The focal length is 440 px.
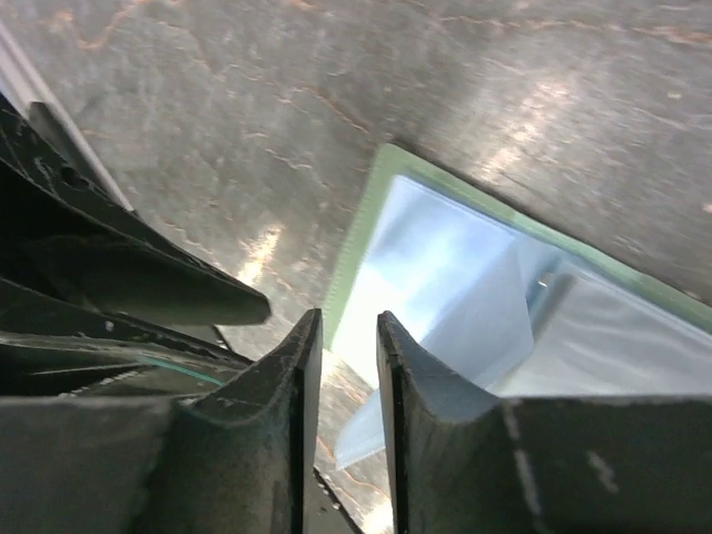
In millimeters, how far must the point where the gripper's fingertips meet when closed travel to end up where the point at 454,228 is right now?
54

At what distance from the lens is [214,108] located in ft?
0.784

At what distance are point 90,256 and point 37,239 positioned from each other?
0.053ft

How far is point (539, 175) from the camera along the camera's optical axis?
0.148m

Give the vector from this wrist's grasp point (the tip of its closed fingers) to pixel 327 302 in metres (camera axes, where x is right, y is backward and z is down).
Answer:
(-0.011, -0.068, -0.001)

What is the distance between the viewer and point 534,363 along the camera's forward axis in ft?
0.504

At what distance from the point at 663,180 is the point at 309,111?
142mm

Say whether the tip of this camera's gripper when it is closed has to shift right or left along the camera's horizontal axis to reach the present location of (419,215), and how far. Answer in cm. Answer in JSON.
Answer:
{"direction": "right", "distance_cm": 2.9}

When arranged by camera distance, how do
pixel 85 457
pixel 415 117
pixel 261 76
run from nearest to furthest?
pixel 85 457
pixel 415 117
pixel 261 76

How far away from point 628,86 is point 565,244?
0.051 metres

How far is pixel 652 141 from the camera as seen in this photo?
0.128 meters

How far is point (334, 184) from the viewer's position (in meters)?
0.201

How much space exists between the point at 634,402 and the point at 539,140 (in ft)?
0.429

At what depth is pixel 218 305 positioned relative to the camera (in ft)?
0.543

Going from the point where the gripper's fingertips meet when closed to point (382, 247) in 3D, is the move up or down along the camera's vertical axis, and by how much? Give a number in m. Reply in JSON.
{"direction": "up", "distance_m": 0.027}

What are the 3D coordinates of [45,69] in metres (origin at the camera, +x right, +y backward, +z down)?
(-0.250, -0.350, -0.161)

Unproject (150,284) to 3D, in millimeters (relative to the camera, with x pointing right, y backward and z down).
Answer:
(-73, -156, 6)

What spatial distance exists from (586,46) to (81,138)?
350mm

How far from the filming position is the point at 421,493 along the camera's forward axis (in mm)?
79

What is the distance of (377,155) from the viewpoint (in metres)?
0.184

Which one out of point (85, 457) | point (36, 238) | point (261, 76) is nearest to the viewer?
point (85, 457)

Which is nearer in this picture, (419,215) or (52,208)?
(52,208)

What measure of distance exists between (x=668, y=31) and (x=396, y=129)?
0.297 feet

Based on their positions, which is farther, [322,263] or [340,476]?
[340,476]

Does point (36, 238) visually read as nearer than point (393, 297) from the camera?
Yes

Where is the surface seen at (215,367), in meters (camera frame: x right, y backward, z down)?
(-0.045, -0.140, 0.032)

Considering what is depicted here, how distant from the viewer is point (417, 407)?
0.080 metres
